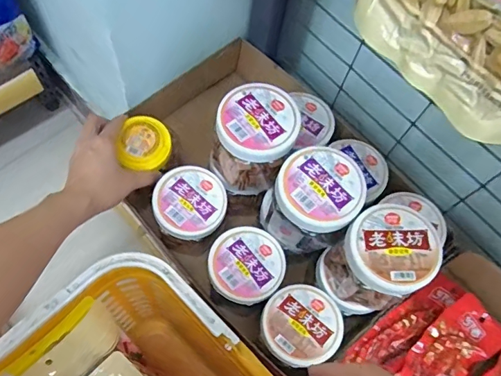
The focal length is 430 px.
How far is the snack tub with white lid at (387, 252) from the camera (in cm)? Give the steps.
Opposite edges: (335, 302), (427, 219)
Real size ≈ 13.0 cm
Size in pixels = √((427 - 335)² + (302 - 219)²) = 124 px
Distance = focal length × real size / size in pixels = 430 × 13.0 / 124 = 45.1 cm
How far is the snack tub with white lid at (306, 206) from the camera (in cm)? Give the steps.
Opposite edges: (352, 159), (280, 244)
Real size ≈ 12.2 cm
Size in pixels = √((352 - 280)² + (244 - 159)²) = 111 px
Distance = focal length × real size / size in pixels = 430 × 12.2 / 111 = 47.3 cm
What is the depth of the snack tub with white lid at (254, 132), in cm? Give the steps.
Opposite edges: (254, 82), (254, 195)
Real size ≈ 12.9 cm
Size in pixels = 195 - 82 = 113 px
Distance = focal length × real size / size in pixels = 430 × 12.9 / 113 = 49.1 cm
